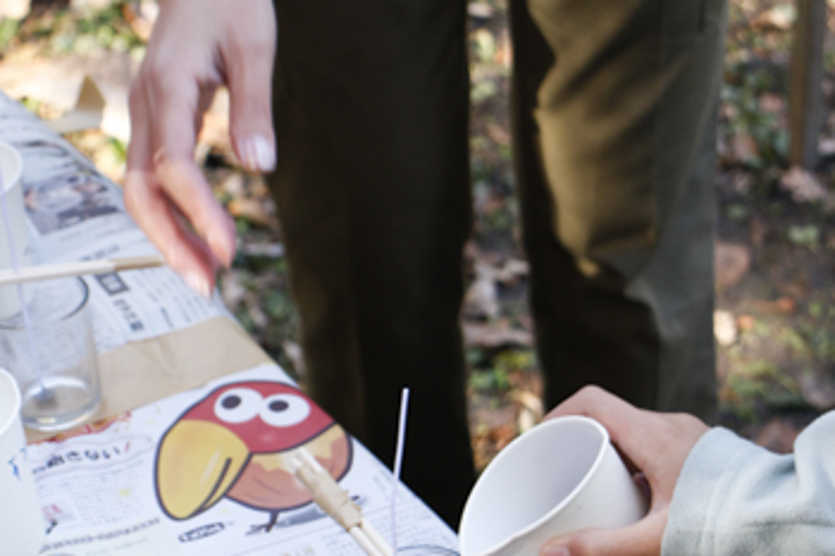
Depth comparison of the spot at (311,251) and the drinking glass at (46,349): the farther is the spot at (311,251).
As far as I can tell, the spot at (370,201) is 1181 millimetres from the camera.
The distance between the lens and the spot at (130,323) is 1008 millimetres.
Seen from the camera, the spot at (392,311) lies at a depth of 1232 millimetres.
